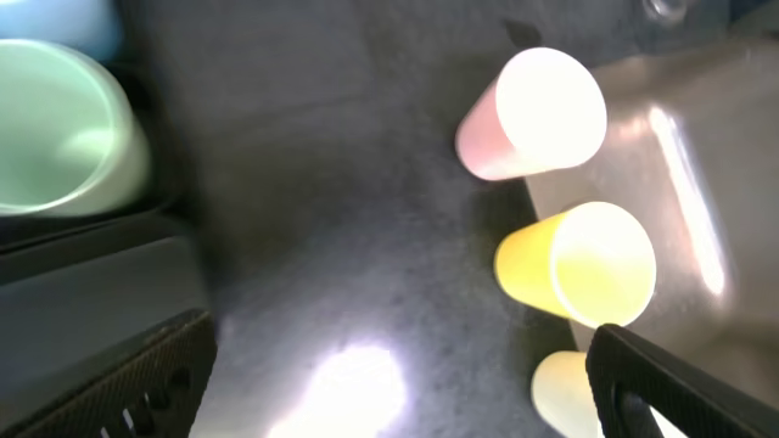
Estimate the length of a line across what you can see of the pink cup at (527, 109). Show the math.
Physical size ≈ 7.7 cm
Edges: (517, 55), (539, 172)
Size in pixels = √((539 - 517)² + (172 - 55)²) = 119 px
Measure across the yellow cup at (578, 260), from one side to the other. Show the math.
Physical size ≈ 7.6 cm
Edges: (559, 316), (599, 202)
Size in pixels = √((599 - 559)² + (316 - 202)²) = 121 px
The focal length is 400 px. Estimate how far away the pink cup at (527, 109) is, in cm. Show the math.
Depth = focal length × physical size / size in pixels = 400 × 7.7 / 119 = 25.9 cm
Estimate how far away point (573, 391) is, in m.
0.27
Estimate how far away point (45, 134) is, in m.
0.20
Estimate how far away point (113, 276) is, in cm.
24.0
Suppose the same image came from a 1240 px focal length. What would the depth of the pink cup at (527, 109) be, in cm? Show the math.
Depth = focal length × physical size / size in pixels = 1240 × 7.7 / 119 = 80.2 cm
